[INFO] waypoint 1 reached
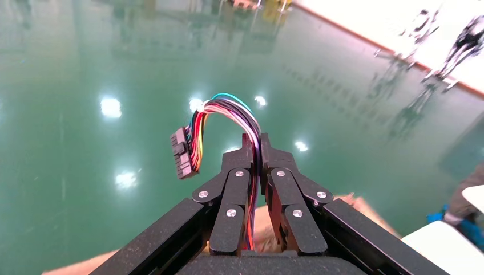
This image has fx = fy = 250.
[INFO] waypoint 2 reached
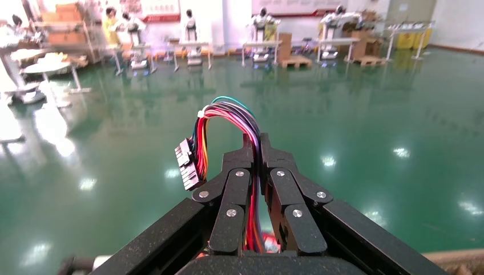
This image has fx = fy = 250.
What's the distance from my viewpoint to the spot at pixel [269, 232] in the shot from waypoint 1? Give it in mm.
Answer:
About 285 millimeters from the camera.
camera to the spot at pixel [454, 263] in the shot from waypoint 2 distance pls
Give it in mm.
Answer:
About 549 millimeters from the camera.
